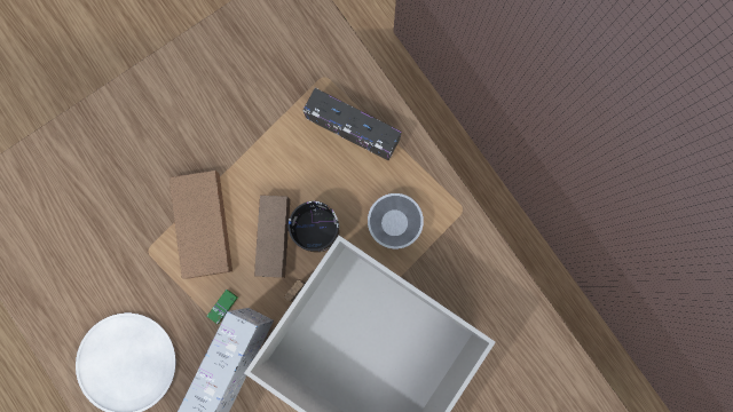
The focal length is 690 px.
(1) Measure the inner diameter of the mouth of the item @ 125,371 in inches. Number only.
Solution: 6.4
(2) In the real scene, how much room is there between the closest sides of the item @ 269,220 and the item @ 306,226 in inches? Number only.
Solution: 0.4
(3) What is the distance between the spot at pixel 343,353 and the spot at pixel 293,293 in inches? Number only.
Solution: 5.5
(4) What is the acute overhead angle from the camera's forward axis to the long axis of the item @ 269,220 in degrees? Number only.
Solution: 7
